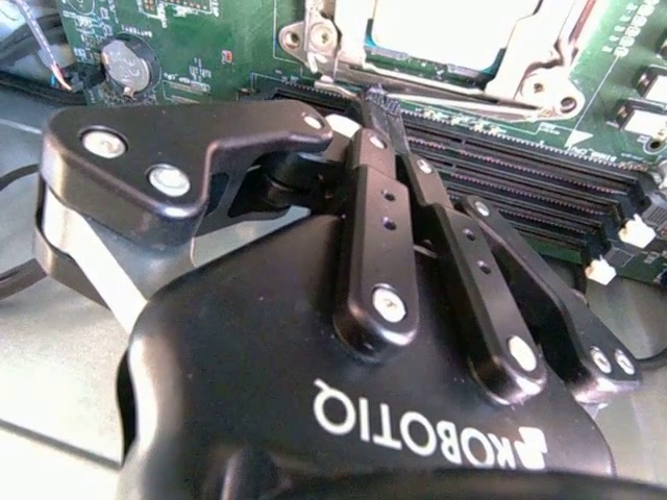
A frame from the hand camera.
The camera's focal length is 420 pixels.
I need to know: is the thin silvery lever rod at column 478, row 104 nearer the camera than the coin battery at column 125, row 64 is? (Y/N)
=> Y
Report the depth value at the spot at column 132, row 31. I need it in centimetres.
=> 16
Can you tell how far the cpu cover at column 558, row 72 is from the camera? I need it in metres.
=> 0.12
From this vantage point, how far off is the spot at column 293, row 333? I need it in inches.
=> 2
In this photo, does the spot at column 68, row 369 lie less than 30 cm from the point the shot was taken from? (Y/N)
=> Y
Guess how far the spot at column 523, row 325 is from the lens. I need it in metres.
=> 0.07
